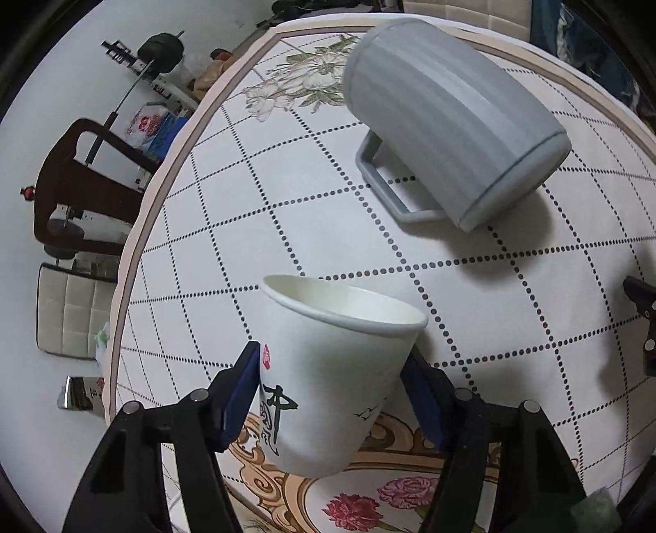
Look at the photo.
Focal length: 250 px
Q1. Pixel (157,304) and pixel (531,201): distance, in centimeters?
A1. My estimate is 36.2 centimeters.

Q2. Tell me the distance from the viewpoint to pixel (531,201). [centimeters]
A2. I'd estimate 13.0 centimeters.

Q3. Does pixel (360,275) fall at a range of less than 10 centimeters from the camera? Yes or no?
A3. No.

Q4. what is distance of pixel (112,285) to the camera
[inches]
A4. Somewhere near 30.2 inches.

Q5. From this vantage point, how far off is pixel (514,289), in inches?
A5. Its depth is about 5.1 inches.

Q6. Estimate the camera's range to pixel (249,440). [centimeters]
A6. Roughly 17.4 centimeters.

